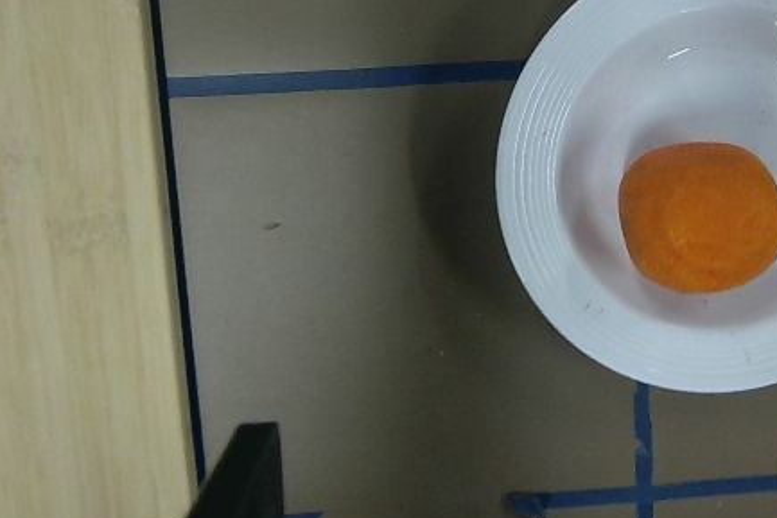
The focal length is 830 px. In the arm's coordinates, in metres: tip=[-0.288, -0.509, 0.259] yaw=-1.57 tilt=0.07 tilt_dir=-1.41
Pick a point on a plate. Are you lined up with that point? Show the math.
Plate: at (750, 43)
Going straight down, the gripper lands at: (456, 203)
Error right in the image ≈ 0.146 m
Error up in the image ≈ 0.079 m
Image right, in the arm's axes = (cos(yaw), sin(yaw)) = (cos(-1.57), sin(-1.57)) = (0.001, -1.000)
Image up, in the arm's axes = (-sin(yaw), cos(yaw)) = (1.000, 0.001)
Move = error right · image right + error up · image up = 0.146 · (0.001, -1.000) + 0.079 · (1.000, 0.001) = (0.079, -0.146) m
Target = tip + move = (-0.288, -0.509) + (0.079, -0.146) = (-0.209, -0.655) m
Distance to move = √(0.079² + (-0.146)²) = 0.166 m
Lined up (within 0.02 m)? 0.166 ≥ 0.02, so no
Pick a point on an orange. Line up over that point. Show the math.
Orange: at (702, 212)
Going straight down, the gripper lands at: (456, 203)
Error right in the image ≈ 0.106 m
Error up in the image ≈ 0.004 m
Image right, in the arm's axes = (cos(yaw), sin(yaw)) = (cos(-1.57), sin(-1.57)) = (0.001, -1.000)
Image up, in the arm's axes = (-sin(yaw), cos(yaw)) = (1.000, 0.001)
Move = error right · image right + error up · image up = 0.106 · (0.001, -1.000) + 0.004 · (1.000, 0.001) = (0.004, -0.106) m
Target = tip + move = (-0.288, -0.509) + (0.004, -0.106) = (-0.284, -0.615) m
Distance to move = √(0.004² + (-0.106)²) = 0.106 m
Already lined up (within 0.02 m)? 0.106 ≥ 0.02, so no
